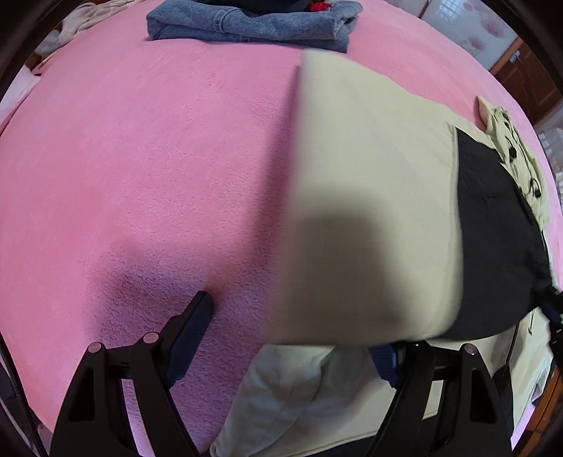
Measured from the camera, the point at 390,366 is 2.6 in away.
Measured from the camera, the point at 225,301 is 4.7 in away.
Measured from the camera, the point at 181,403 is 3.9 in away.
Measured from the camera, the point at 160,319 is 4.4 in away.
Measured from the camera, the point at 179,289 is 4.6 in away.
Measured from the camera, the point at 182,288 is 4.6 in away.
